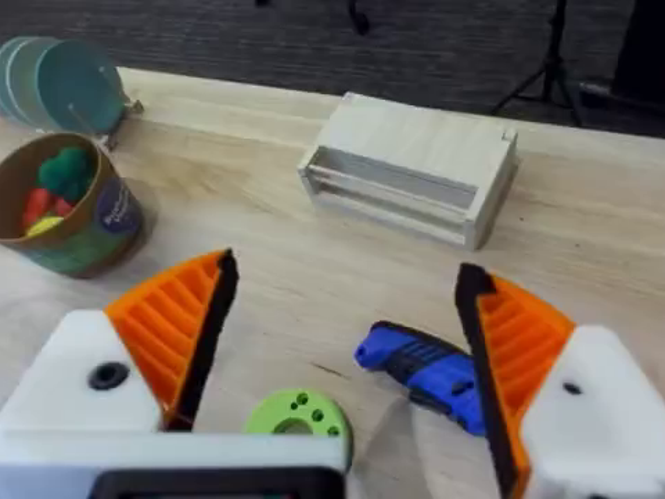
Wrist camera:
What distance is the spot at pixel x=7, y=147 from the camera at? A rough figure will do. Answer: 28 inches
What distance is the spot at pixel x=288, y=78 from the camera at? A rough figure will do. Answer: 80 inches
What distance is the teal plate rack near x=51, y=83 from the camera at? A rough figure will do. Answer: 23 inches
